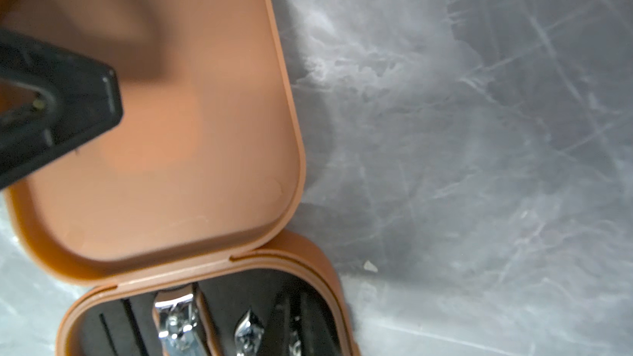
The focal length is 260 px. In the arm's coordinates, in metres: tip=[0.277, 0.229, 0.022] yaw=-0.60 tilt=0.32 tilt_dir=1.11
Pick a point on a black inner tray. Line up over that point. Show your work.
Black inner tray: at (116, 334)
Spot straight below the gripper: (286, 285)
Offset right in the image ≈ -0.065 m
Offset up in the image ≈ -0.013 m
Image right, in the arm's axes = (cos(yaw), sin(yaw)) = (cos(-0.60), sin(-0.60)) = (0.825, -0.565)
Image up, in the arm's axes = (-sin(yaw), cos(yaw)) = (0.565, 0.825)
Move = offset right · image right + offset up · image up = -0.065 · (0.825, -0.565) + (-0.013) · (0.565, 0.825) = (-0.061, 0.026) m
Goal = tip + move = (0.277, 0.229) + (-0.061, 0.026) = (0.216, 0.255) m
Length of the move = √((-0.061)² + 0.026²) = 0.066 m
Lined up before moving (within 0.02 m)? 0.066 ≥ 0.02, so no
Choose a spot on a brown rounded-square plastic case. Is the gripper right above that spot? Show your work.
Brown rounded-square plastic case: at (291, 255)
Spot straight below the gripper: (286, 285)
Offset right in the image ≈ 0.002 m
Offset up in the image ≈ 0.020 m
Image right, in the arm's axes = (cos(yaw), sin(yaw)) = (cos(-0.60), sin(-0.60)) = (0.825, -0.565)
Image up, in the arm's axes = (-sin(yaw), cos(yaw)) = (0.565, 0.825)
Move = offset right · image right + offset up · image up = 0.002 · (0.825, -0.565) + 0.020 · (0.565, 0.825) = (0.013, 0.015) m
Goal = tip + move = (0.277, 0.229) + (0.013, 0.015) = (0.290, 0.244) m
Length of the move = √(0.013² + 0.015²) = 0.01985 m
Lined up (within 0.02 m)? 0.01985 < 0.02, so yes
